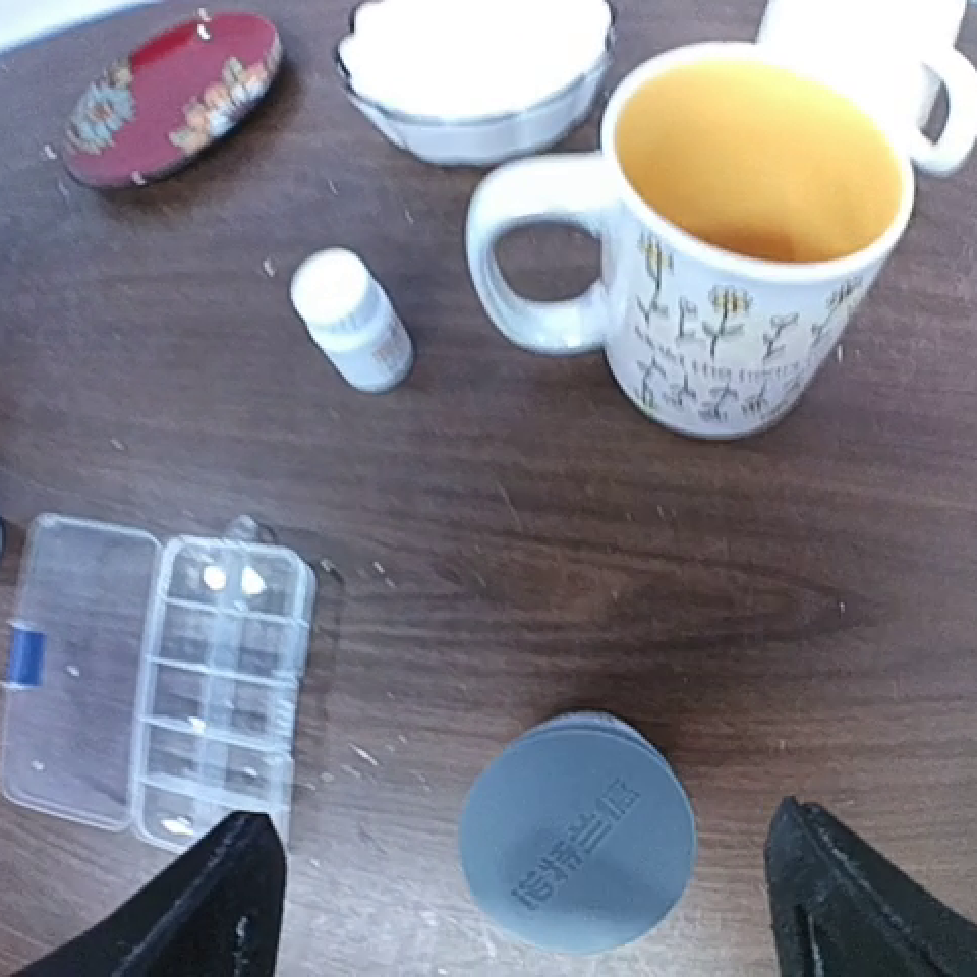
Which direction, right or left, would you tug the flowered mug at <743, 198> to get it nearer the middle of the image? Left.
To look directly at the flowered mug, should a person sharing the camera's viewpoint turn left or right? Right.
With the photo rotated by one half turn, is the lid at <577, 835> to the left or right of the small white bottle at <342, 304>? Left.
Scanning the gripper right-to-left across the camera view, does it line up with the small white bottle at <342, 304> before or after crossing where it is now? After.
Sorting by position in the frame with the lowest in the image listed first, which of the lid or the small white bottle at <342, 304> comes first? The lid.
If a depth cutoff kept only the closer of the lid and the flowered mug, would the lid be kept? Yes.
